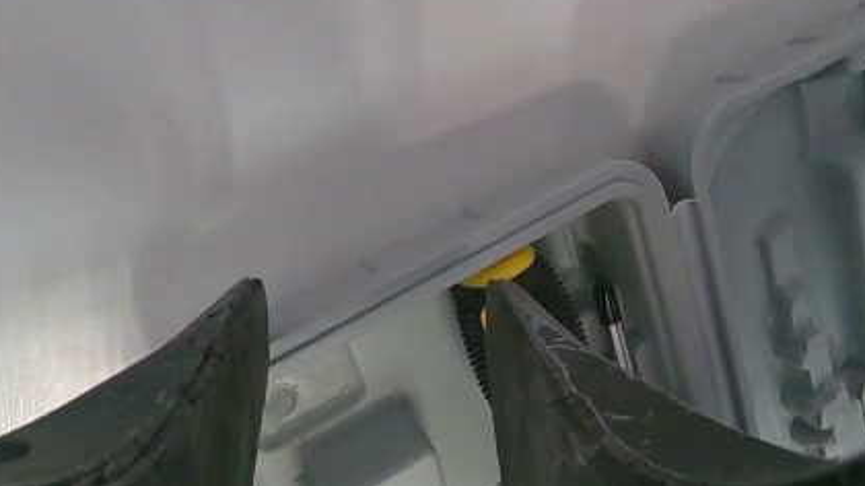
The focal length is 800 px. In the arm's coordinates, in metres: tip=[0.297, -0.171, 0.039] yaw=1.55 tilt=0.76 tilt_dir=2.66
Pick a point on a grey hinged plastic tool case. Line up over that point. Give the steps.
Grey hinged plastic tool case: pixel (822, 264)
Spot straight below the gripper: (322, 260)
Error right in the picture ≈ 0.149 m
Error up in the picture ≈ -0.017 m
Picture right, in the arm's axes = (cos(yaw), sin(yaw)) = (cos(1.55), sin(1.55)) = (0.021, 1.000)
Picture up, in the arm's axes = (-sin(yaw), cos(yaw)) = (-1.000, 0.021)
Move = error right × picture right + error up × picture up = 0.149 × (0.021, 1.000) + (-0.017) × (-1.000, 0.021) = (0.020, 0.149) m
Goal = tip + move = (0.297, -0.171) + (0.020, 0.149) = (0.317, -0.022) m
Distance to move = √(0.020² + 0.149²) = 0.150 m
Lined up to begin with (within 0.02 m)? 0.150 ≥ 0.02, so no
